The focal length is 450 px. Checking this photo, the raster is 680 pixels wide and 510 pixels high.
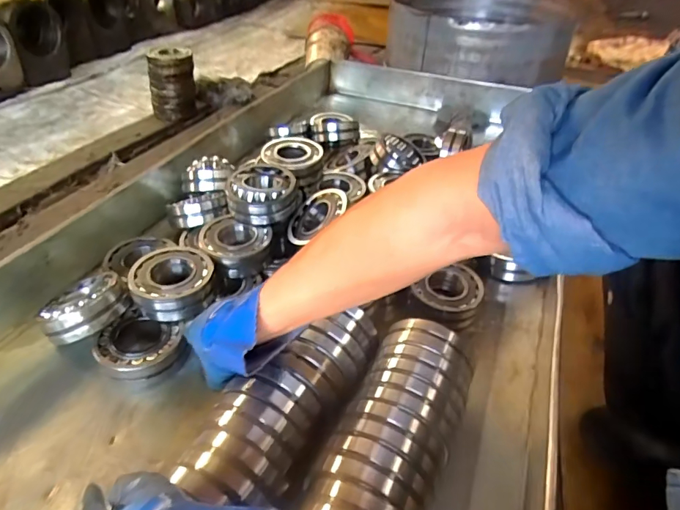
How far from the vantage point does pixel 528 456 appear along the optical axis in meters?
0.54

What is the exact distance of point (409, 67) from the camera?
58.61 inches

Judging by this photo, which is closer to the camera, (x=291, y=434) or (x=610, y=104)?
(x=610, y=104)

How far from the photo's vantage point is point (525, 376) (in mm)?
620

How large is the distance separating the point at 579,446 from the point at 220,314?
582 millimetres

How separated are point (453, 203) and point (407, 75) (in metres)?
1.25

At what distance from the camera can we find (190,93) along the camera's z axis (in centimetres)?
133.7

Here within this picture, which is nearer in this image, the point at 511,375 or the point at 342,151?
the point at 511,375

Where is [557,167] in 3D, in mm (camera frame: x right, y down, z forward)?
(123, -50, 252)

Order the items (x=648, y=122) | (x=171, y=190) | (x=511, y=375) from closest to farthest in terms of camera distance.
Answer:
(x=648, y=122) → (x=511, y=375) → (x=171, y=190)

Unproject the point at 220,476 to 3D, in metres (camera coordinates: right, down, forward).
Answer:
(-0.105, 0.194, 0.390)

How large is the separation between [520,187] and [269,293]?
0.830 feet

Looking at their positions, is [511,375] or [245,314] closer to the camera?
[245,314]

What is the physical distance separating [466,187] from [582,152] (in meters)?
0.08

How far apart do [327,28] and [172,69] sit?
79.1 centimetres

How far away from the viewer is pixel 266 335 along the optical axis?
441 millimetres

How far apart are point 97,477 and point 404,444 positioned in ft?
1.14

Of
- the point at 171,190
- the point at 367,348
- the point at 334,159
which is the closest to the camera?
the point at 367,348

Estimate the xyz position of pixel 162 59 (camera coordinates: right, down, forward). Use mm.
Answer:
(-497, -546, 1246)

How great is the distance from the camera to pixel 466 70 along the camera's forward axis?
1.33 metres

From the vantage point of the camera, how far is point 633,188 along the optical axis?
22.7 centimetres

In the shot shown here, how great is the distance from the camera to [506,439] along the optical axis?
1.816 ft

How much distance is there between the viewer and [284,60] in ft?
8.01
